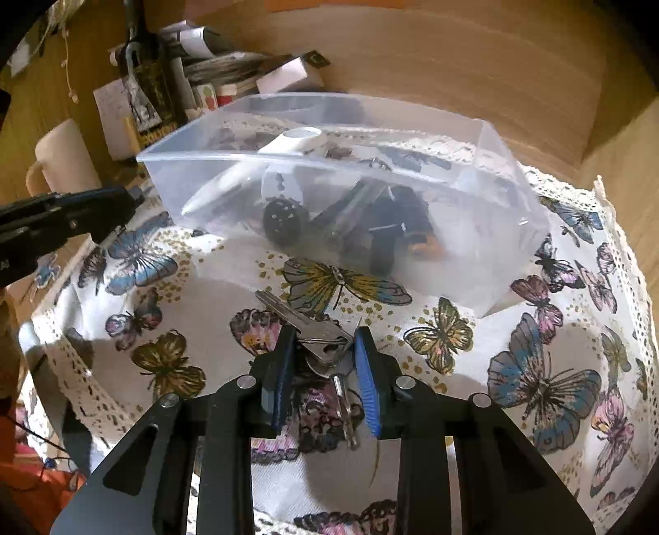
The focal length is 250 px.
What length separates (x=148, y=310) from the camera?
0.471 ft

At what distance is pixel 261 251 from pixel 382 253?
0.269 ft

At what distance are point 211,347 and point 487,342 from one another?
0.524ft

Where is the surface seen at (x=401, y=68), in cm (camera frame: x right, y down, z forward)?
(10.9, -28.5, 25.6)

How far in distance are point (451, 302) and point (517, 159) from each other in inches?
12.84

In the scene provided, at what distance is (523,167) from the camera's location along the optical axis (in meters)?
0.225

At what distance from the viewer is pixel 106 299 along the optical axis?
5.84 inches

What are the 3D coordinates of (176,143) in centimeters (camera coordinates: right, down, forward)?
(-12.3, -11.0, 16.8)

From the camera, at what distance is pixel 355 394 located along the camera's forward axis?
0.111 m

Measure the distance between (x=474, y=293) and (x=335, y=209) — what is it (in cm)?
9.1

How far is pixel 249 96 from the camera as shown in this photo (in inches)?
8.89

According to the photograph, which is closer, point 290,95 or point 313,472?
point 313,472

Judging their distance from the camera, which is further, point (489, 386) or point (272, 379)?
point (489, 386)

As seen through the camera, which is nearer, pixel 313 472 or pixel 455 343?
pixel 313 472

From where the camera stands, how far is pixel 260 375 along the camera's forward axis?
8.3cm

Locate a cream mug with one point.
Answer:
(66, 157)

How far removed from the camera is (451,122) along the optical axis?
18.2cm

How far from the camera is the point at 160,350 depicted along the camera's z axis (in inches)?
4.95
